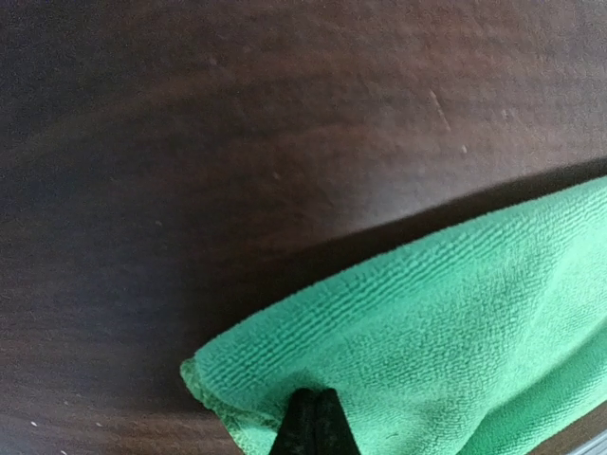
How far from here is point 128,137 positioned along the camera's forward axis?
67mm

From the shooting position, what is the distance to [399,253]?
0.251 feet

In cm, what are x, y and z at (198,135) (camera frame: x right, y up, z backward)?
(-2.6, 2.4, -6.9)

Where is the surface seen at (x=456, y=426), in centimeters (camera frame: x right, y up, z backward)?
(5.3, -6.9, -9.5)

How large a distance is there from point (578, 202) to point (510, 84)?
0.042m

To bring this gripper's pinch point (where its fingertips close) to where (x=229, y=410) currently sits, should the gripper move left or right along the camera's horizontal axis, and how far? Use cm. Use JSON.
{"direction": "left", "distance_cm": 2.5}

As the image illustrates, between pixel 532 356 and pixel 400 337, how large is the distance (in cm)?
6.6

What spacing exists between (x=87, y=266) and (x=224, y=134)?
0.181 ft

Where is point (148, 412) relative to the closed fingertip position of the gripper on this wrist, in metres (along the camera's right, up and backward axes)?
(-0.061, -0.012, -0.002)

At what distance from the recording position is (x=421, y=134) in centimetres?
7.3

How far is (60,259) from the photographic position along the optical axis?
7.5cm

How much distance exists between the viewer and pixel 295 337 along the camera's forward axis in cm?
7.5

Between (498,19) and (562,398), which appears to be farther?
(562,398)

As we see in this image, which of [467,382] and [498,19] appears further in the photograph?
[467,382]

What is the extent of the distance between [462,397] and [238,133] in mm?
106

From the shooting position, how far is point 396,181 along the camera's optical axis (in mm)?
76

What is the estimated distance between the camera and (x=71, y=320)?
0.266 ft

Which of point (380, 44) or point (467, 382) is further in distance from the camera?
point (467, 382)

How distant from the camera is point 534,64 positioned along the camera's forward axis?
68 mm

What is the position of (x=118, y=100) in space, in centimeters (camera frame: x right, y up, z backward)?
(-4.8, 3.4, -6.4)

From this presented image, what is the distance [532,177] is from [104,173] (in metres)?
0.120

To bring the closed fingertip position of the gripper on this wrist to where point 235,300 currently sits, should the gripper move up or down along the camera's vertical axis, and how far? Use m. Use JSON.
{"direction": "up", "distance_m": 0.036}

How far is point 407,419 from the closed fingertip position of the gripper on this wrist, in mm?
33

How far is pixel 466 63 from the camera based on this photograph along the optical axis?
0.223 ft

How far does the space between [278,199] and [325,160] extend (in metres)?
0.015
